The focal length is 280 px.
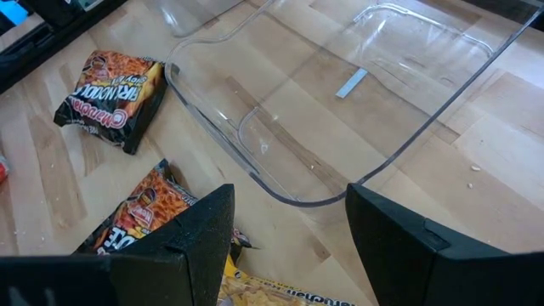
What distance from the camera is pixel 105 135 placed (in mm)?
323

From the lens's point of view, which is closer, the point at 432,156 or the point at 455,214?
the point at 455,214

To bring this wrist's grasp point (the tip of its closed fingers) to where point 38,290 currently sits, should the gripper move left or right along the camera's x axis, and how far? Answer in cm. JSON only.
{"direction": "left", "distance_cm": 4.1}

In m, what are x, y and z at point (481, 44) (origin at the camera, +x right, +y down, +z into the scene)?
(0.198, -0.102, 0.256)

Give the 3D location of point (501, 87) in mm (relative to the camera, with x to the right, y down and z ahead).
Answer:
(197, -56, 234)

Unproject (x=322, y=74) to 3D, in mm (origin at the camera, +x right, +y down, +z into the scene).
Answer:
(57, -84, 295)

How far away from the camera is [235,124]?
298mm

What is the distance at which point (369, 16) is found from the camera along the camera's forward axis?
312 millimetres

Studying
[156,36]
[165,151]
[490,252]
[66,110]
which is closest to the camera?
[490,252]

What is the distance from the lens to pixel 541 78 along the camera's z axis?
227 mm

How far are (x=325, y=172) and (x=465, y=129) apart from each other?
0.120 m

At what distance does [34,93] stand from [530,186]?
621 millimetres

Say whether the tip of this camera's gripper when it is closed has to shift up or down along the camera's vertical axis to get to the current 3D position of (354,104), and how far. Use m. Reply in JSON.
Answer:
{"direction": "up", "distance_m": 0.066}

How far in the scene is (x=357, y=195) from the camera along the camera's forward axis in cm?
9.4

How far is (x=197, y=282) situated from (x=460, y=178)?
22.0cm

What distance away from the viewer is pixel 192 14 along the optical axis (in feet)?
1.345

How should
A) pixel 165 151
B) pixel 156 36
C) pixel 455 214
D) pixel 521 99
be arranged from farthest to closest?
1. pixel 156 36
2. pixel 165 151
3. pixel 521 99
4. pixel 455 214

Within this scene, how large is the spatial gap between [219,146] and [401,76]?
193 mm

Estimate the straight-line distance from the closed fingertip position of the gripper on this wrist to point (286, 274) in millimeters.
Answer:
132

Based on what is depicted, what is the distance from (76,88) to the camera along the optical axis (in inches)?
13.79

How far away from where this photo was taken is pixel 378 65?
279mm

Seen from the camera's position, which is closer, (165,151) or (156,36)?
(165,151)

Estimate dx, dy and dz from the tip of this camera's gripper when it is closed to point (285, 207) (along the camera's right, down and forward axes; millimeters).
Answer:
(3, 29, 133)

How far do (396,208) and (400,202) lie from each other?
0.152 m

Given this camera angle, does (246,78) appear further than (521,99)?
Yes

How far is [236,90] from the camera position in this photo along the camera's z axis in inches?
12.53

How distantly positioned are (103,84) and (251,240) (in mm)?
264
